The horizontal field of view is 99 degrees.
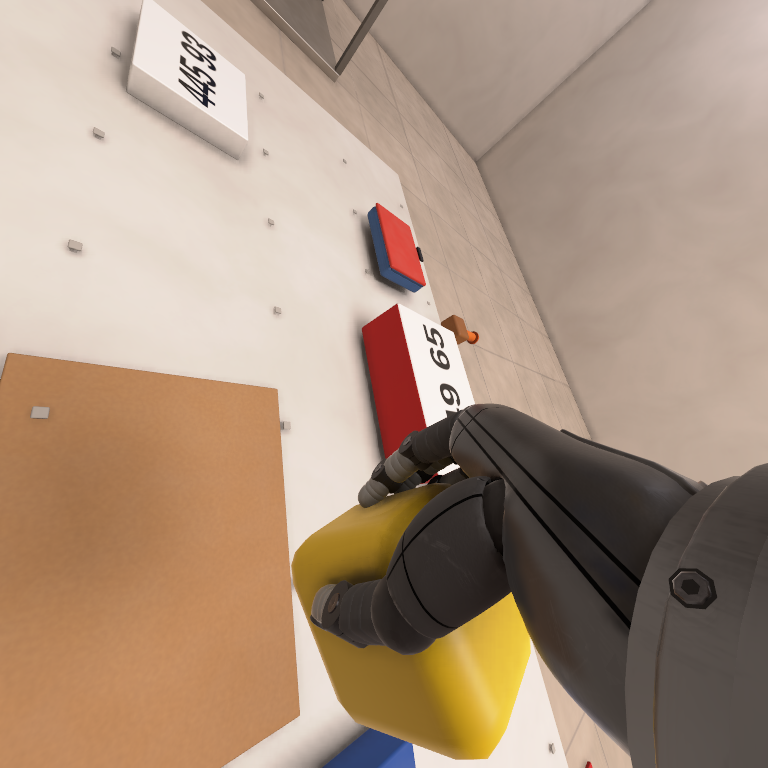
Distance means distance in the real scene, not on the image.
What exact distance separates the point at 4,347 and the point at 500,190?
301.5 cm

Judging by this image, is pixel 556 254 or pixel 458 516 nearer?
pixel 458 516

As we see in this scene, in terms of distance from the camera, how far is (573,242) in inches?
84.39

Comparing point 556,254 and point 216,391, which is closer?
point 216,391

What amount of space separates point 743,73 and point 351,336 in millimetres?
2630

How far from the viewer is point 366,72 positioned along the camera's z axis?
1.570 metres

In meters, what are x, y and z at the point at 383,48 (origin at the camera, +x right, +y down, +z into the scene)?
(-0.003, -2.064, 1.996)

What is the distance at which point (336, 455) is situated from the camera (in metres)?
0.544

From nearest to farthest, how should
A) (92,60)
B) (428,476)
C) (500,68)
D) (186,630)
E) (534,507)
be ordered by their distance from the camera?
1. (534,507)
2. (428,476)
3. (186,630)
4. (92,60)
5. (500,68)

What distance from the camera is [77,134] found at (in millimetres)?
444

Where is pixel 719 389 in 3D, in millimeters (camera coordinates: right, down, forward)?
(1632, 27, 1578)

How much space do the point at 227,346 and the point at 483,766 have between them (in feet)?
2.516

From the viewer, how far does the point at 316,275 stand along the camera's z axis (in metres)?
0.687

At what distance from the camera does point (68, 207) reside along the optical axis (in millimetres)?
402

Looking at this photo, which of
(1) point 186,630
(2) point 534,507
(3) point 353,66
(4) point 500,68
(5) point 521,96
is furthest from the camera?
(5) point 521,96

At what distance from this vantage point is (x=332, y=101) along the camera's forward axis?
1148mm

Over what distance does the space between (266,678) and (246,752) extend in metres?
0.056

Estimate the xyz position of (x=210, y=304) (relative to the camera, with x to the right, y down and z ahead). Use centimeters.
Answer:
(-26.0, -11.9, 48.7)

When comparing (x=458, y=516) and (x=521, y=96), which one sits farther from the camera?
(x=521, y=96)

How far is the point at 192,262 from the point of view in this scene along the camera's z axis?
19.41 inches

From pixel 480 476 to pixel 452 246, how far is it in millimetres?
1563

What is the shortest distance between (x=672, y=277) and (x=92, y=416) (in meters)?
2.428

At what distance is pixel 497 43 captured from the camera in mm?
2075
